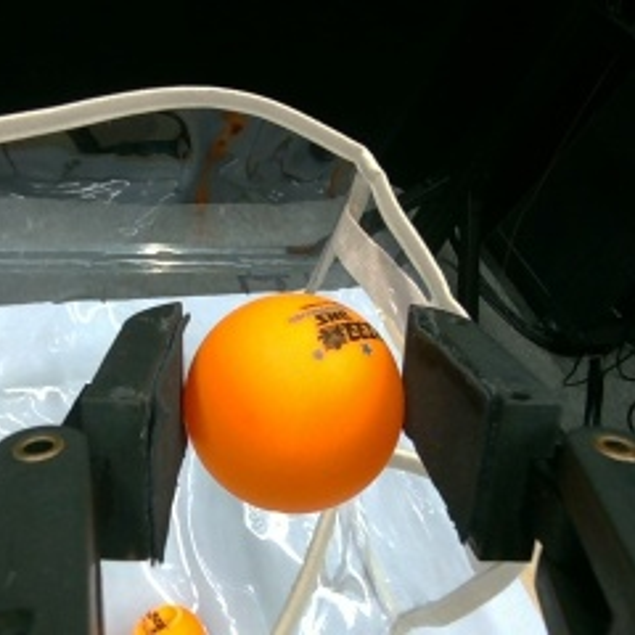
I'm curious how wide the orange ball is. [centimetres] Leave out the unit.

3.3

